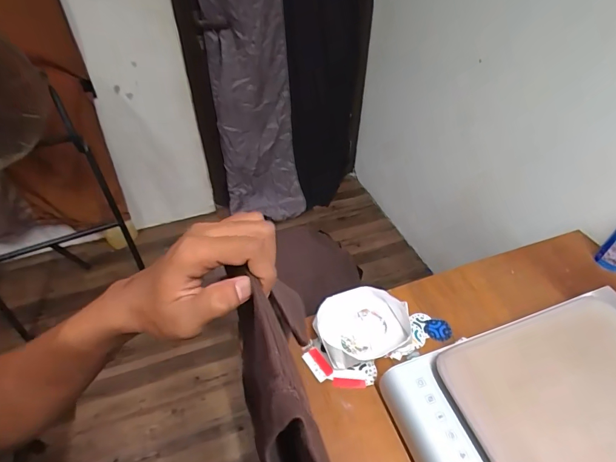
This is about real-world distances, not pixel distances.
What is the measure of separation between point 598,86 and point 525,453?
144.2 centimetres

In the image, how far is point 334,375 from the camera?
762 millimetres

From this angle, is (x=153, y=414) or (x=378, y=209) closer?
(x=153, y=414)

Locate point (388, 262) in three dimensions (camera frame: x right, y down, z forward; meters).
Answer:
(0.423, 0.166, 2.001)

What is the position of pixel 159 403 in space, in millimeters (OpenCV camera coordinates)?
(-578, 674, 1496)

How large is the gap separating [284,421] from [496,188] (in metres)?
1.88

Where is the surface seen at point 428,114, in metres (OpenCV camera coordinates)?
(0.537, -0.518, 1.710)

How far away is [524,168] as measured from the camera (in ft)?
5.67

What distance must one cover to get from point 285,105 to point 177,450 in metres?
1.63

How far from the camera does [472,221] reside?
1.92 m

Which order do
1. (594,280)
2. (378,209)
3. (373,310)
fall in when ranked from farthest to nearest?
(378,209) > (594,280) > (373,310)

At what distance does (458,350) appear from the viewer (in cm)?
69.7

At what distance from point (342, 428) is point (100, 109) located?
176.8 cm

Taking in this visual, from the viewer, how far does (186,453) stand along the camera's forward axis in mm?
1372

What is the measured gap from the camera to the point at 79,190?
1.66 meters

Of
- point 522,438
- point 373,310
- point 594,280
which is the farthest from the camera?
point 594,280

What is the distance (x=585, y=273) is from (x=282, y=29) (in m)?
1.60

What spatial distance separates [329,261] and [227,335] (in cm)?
73.1

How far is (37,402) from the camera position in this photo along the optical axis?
0.34 m

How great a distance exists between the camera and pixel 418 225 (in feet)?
6.77

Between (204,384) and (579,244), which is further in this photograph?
(204,384)

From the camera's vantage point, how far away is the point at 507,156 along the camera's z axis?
170.9 centimetres
